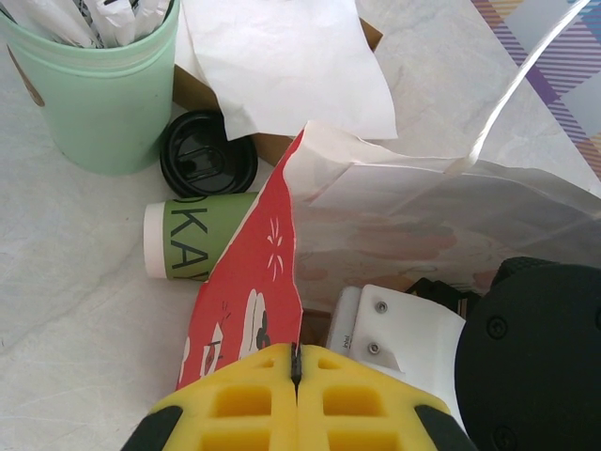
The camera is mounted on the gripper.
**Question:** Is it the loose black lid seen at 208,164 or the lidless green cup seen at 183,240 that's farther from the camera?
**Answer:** The loose black lid

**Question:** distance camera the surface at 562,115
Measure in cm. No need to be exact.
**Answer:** 66cm

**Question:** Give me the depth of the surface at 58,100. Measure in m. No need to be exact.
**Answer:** 0.25m

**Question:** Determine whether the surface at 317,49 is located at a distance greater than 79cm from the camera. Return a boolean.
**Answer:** False

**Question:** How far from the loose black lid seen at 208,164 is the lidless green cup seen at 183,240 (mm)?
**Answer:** 105mm

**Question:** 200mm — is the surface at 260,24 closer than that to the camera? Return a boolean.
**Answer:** False

